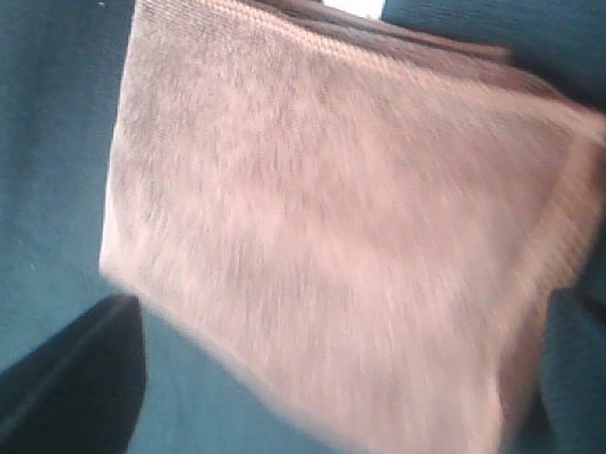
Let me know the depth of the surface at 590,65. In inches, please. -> The depth is 6.2 inches.
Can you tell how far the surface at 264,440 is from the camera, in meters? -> I'd estimate 0.253 meters.
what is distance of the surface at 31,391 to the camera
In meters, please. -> Its depth is about 0.086 meters.
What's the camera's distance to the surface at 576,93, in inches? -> I'd estimate 6.3 inches.
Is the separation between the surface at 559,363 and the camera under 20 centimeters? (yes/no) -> Yes
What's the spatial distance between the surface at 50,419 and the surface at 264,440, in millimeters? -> It's about 173 millimeters.
